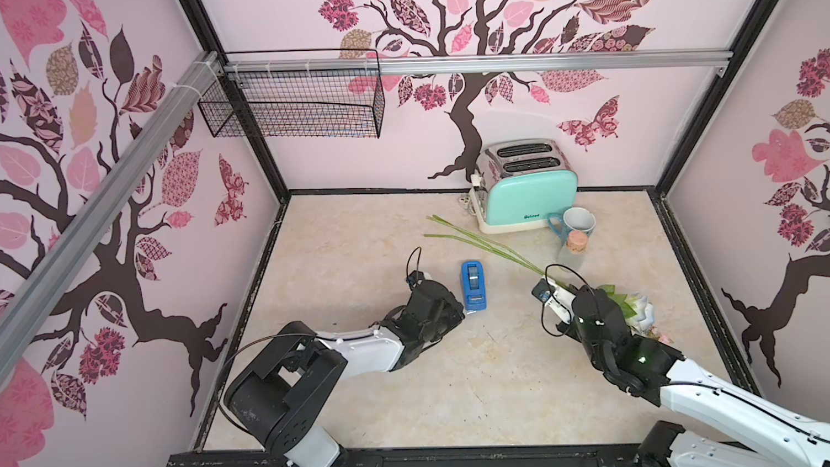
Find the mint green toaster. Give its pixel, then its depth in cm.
(517, 184), 100.4 cm
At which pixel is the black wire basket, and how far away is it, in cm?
(280, 96), 96.3 cm
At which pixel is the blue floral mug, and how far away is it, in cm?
(580, 218), 105.8 cm
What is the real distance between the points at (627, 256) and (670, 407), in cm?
57.6
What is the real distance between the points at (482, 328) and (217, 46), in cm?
87.5
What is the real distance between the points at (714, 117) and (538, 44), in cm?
51.0
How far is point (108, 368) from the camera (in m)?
0.650
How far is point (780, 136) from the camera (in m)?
0.834
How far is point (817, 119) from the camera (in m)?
0.746
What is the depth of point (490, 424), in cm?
81.5
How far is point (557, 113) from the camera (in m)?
1.093
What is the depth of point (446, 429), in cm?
81.1
